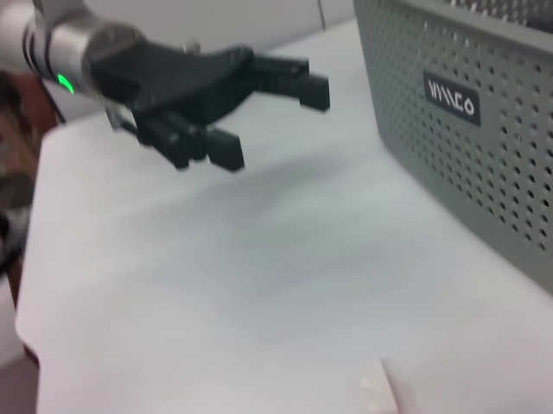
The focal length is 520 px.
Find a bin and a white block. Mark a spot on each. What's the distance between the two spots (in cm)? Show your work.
Bin: pixel (484, 138), depth ≈ 29.8 cm
White block: pixel (376, 392), depth ≈ 29.1 cm
Difference across the image ≈ 15.5 cm
Depth difference = 29.8 − 29.1 = 0.7 cm
Total distance = √(difference across the image² + depth difference²) = √(15.5² + 0.7²) = 15.5 cm
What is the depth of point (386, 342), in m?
0.32
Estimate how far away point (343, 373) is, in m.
0.31
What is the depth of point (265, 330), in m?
0.34
